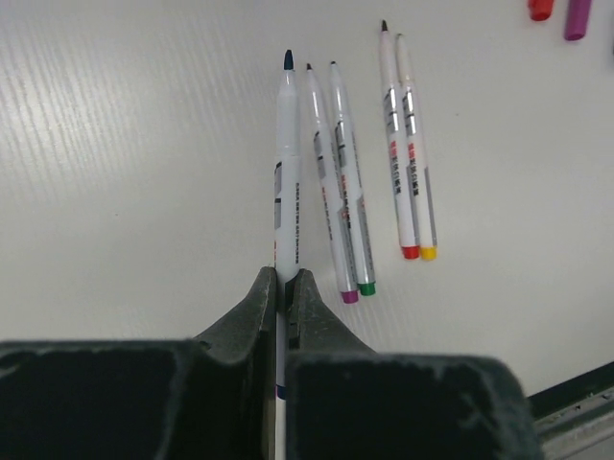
1. how far away is the point at (x=588, y=28) from the camera in this shot
Use cm. Digits only.
24.3
2. Which is the far one, the point at (x=228, y=131) or the point at (x=51, y=414)?
point at (x=228, y=131)
3. Can you tell how far the point at (x=23, y=199) is from the camera, in cm? Digits only.
17.4
4. Depth reading at the point at (x=94, y=209), in cm? Digits only.
18.1
5. What's the camera's distance to the point at (x=97, y=213), in cm? Digits only.
18.2
6. Say the depth of the point at (x=465, y=149). Use cm. Digits only.
22.7
